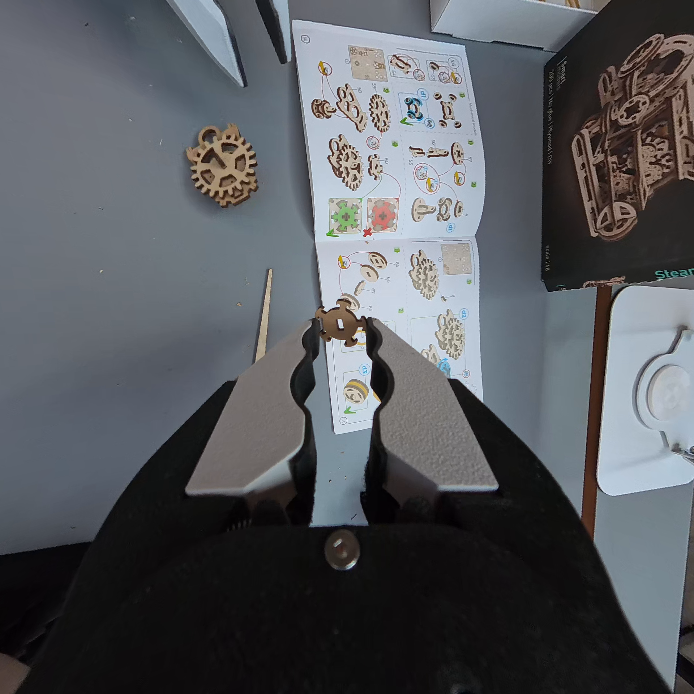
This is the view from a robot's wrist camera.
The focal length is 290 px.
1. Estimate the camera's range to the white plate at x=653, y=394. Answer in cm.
31.0 cm
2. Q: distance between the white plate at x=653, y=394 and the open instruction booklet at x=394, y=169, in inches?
14.0 in
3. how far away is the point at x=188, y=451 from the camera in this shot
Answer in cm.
7.2 cm
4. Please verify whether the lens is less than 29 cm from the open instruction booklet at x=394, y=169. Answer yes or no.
Yes
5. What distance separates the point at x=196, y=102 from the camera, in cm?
19.6 cm
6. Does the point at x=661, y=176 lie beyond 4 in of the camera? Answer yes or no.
Yes
